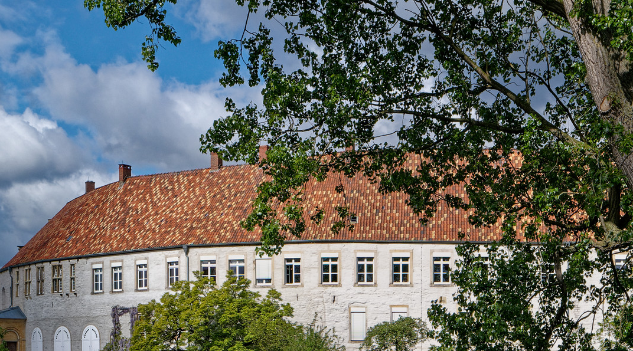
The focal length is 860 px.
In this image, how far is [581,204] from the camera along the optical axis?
13.2 metres

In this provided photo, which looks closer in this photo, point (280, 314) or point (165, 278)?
point (280, 314)

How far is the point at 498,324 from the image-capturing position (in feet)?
46.1

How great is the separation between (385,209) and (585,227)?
29.7 m

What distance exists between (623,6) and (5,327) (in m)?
50.9

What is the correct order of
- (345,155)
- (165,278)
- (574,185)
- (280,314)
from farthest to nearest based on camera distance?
1. (165,278)
2. (280,314)
3. (345,155)
4. (574,185)

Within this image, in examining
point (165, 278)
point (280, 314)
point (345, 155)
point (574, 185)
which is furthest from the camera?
point (165, 278)

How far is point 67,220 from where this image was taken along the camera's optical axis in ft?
186

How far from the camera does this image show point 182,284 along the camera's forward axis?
39826 millimetres

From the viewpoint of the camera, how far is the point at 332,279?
43.2 m

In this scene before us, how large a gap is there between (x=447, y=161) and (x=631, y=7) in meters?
6.21

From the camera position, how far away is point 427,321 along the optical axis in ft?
135

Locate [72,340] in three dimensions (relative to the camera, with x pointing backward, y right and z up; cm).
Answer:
(-5004, -1432, -967)

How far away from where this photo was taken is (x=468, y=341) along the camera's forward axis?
48.7ft

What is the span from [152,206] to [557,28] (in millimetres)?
40566

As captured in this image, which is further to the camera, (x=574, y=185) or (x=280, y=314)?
(x=280, y=314)

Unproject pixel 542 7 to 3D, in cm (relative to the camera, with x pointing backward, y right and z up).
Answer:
(-1309, 344, 254)

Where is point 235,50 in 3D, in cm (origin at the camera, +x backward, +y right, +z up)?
(-1433, -134, 206)

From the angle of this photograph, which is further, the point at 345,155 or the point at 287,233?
the point at 287,233

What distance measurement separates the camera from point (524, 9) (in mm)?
15393

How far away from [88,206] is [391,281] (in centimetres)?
2300

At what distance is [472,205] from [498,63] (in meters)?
2.86

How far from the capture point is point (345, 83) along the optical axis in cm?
1346
